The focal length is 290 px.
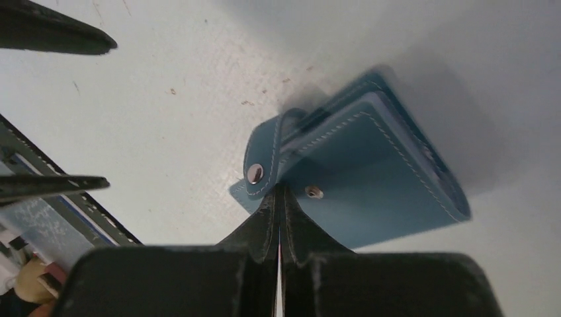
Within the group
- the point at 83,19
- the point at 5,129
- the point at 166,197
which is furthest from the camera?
the point at 5,129

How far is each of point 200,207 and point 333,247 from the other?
0.638ft

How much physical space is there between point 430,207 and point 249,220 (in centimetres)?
7.7

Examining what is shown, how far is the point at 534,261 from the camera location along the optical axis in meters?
0.135

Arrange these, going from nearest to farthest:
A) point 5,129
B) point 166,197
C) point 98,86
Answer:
1. point 98,86
2. point 166,197
3. point 5,129

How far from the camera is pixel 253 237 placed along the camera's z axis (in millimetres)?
82

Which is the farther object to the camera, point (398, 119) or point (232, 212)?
point (232, 212)

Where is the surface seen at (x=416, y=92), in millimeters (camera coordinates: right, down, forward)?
(57, -28, 120)

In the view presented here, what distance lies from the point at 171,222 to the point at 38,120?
191 mm

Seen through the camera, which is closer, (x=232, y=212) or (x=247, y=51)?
(x=247, y=51)

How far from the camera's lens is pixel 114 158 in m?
0.274

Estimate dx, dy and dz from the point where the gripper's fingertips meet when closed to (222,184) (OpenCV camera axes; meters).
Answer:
(-0.044, 0.003, 0.067)

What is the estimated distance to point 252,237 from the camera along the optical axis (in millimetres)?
82

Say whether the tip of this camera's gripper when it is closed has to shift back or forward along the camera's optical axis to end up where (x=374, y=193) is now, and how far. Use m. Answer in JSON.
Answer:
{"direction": "back", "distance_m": 0.022}

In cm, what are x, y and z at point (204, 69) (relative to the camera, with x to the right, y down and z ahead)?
(-4.6, -5.2, 16.6)

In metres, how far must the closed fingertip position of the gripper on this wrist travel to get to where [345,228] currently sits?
0.039

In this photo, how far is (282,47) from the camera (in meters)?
0.137

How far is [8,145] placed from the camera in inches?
15.39

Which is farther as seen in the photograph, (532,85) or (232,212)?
(232,212)

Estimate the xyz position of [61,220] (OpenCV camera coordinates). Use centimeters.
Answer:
(-35.6, 10.0, 45.4)

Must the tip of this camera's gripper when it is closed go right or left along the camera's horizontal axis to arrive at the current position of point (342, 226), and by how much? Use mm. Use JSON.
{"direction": "right", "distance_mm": 32}

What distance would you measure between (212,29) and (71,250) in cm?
57.8

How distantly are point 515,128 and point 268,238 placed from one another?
0.346ft

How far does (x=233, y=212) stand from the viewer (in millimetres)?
229

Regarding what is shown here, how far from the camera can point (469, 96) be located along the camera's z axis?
0.112 metres

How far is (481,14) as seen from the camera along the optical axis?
0.098m

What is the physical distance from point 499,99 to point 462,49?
0.95 inches
